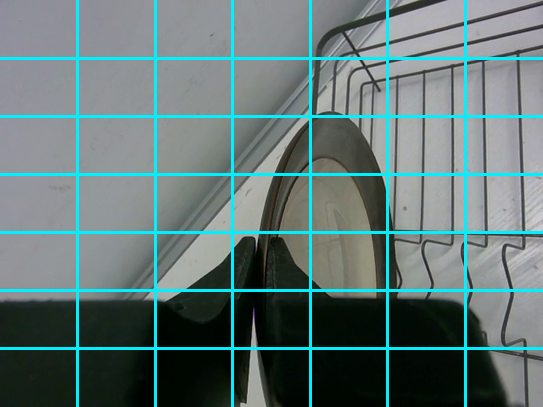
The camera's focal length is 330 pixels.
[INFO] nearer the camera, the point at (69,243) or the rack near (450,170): rack near (450,170)
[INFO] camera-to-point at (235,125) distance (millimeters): 525
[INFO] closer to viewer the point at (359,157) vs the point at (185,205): point at (359,157)
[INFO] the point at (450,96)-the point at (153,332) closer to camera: point at (153,332)
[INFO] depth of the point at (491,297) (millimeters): 325
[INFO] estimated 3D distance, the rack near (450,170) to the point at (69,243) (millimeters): 551
